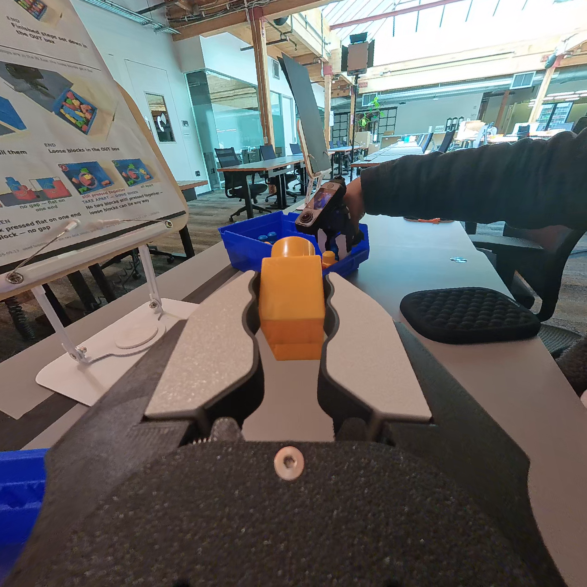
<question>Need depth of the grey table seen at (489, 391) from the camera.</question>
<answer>28.9 centimetres.</answer>
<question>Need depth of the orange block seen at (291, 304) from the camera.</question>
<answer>11.6 centimetres.</answer>
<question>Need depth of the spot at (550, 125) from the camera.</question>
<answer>496.2 centimetres.</answer>
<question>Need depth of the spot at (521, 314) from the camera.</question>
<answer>37.8 centimetres.</answer>
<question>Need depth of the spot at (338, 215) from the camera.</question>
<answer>48.0 centimetres.</answer>
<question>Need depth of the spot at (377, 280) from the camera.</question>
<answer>53.5 centimetres.</answer>
